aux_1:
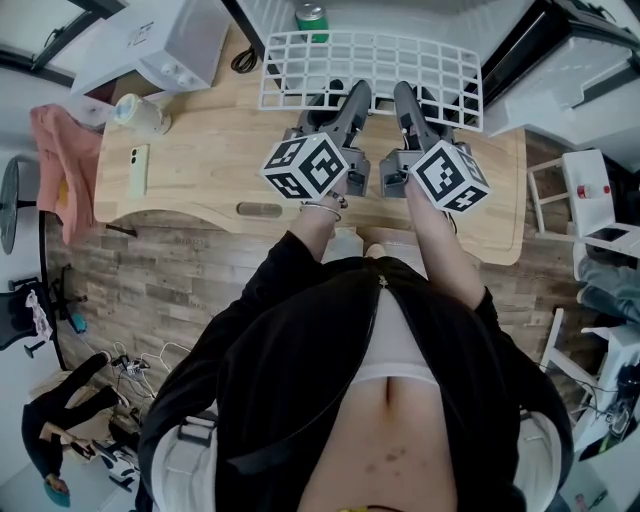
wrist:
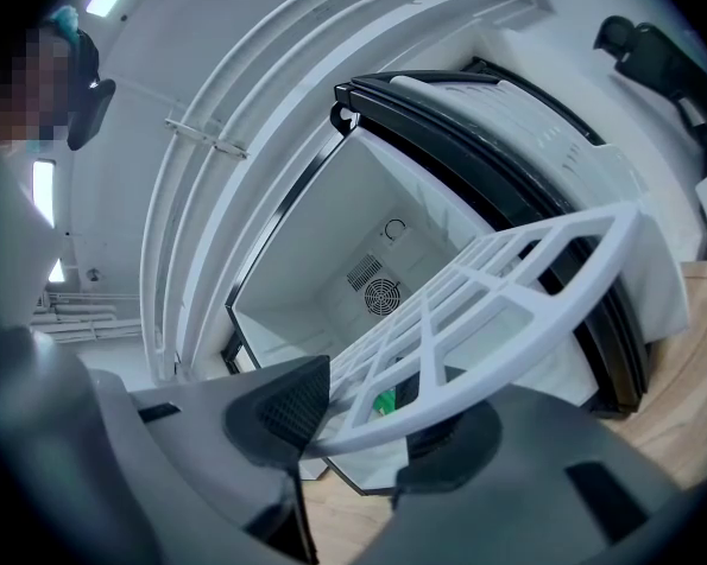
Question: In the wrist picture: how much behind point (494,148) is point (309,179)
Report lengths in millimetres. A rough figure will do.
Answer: My estimate is 127 mm.

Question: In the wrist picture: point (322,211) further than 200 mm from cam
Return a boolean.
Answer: true

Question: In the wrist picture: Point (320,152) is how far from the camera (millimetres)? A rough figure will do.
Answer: Roughly 200 mm from the viewpoint.

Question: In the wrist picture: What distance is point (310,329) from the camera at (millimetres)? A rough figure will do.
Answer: 415 mm, roughly.

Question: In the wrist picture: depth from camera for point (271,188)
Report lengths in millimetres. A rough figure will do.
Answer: I'd estimate 886 mm.

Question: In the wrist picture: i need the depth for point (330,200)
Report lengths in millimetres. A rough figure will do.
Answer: Somewhere near 249 mm.

